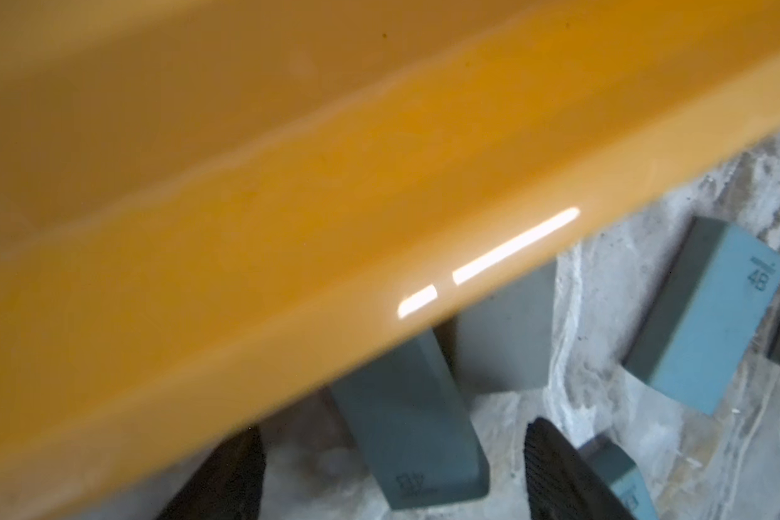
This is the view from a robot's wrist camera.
Question: Is the arm lined up on the blue eraser at x=609, y=460, give or take 3 cm? Write 1 for yes and 0 for no.
Answer: 0

Question: How far left or right, up or down, and forward or back must the fingertips move to reach the grey eraser at x=500, y=329 in cm?
Answer: right: 2.3 / up: 2.2 / forward: 1.0

Question: Tell me the sideways offset of the blue-grey eraser at x=725, y=274 relative to the end effector. I need it in cm.
Answer: right: 8.3

